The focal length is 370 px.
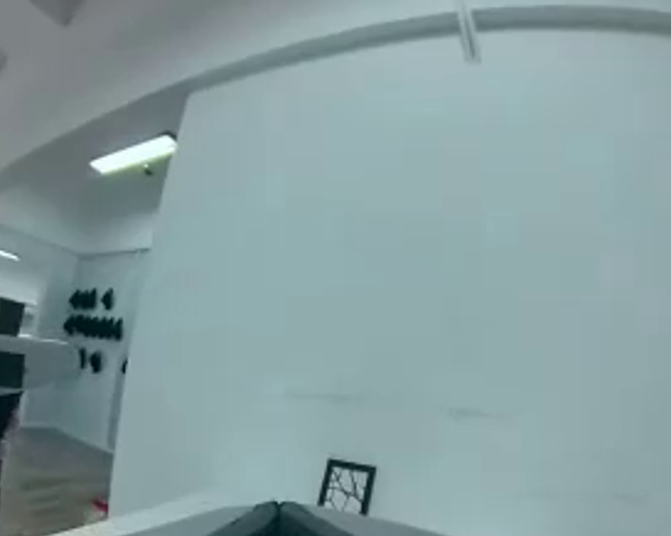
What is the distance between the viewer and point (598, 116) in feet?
2.785

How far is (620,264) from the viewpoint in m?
0.730

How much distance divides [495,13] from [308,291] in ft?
3.231

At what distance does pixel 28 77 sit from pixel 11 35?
760 mm

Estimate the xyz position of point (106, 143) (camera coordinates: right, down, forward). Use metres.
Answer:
(-1.191, -0.702, 1.740)

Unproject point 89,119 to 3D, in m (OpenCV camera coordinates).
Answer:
(-1.189, -0.785, 1.577)

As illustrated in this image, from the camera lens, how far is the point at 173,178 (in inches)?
49.87

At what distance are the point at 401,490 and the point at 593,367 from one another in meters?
0.478

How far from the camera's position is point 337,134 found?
1076 millimetres

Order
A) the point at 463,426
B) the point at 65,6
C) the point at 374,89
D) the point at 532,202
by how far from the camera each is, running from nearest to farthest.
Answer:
the point at 463,426
the point at 532,202
the point at 374,89
the point at 65,6

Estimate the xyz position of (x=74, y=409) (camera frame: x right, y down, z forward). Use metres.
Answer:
(-3.221, 1.692, 3.682)

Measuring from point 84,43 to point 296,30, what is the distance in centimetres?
182.9

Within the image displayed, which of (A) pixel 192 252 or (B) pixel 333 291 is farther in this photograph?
(A) pixel 192 252

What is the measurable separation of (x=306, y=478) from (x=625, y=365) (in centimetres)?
74.3

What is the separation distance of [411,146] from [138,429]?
3.756 ft

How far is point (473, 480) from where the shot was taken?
675mm

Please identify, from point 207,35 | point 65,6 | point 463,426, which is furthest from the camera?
point 65,6

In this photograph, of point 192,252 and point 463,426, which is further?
point 192,252

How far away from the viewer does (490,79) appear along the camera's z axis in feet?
3.202

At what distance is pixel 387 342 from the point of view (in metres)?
0.834

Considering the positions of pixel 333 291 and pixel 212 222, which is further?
pixel 212 222

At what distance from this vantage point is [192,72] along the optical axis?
135.6 cm

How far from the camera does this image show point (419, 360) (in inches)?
31.43
